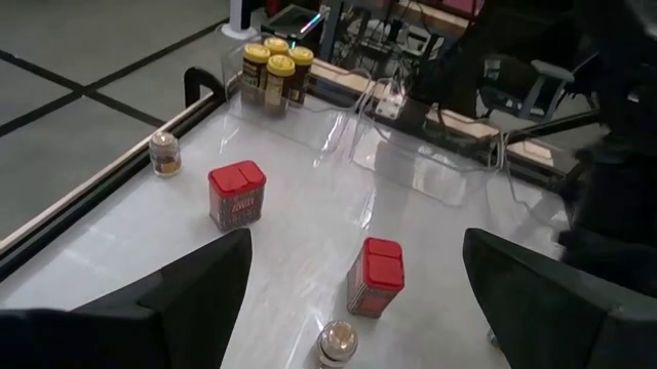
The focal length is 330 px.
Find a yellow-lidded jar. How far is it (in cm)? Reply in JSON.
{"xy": [279, 65], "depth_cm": 59.3}
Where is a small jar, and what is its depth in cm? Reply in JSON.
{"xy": [162, 145], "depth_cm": 46.9}
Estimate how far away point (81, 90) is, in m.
1.904
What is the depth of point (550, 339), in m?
0.070
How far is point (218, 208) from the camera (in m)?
0.430
